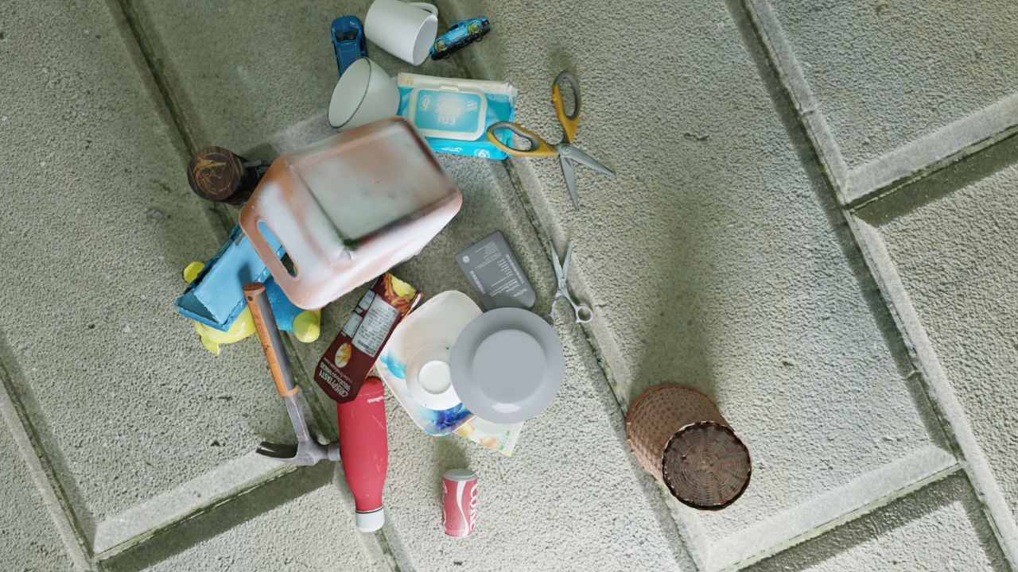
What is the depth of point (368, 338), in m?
1.079
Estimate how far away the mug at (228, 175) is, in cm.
111.9
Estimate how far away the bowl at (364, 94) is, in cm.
109.0
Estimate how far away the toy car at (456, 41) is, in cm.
113.4
